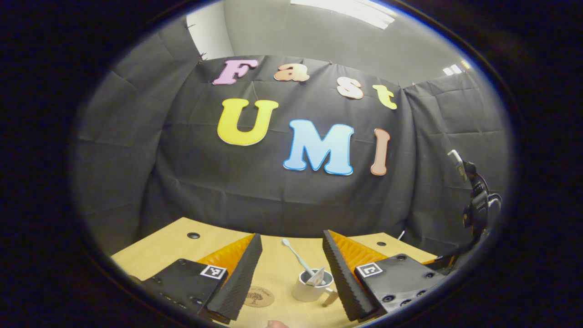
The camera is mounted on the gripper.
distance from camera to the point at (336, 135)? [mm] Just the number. 910
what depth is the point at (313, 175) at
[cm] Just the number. 87
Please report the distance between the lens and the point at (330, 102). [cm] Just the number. 95
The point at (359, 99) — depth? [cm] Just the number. 97
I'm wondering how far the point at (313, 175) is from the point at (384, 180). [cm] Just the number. 55
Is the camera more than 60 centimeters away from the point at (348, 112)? Yes.
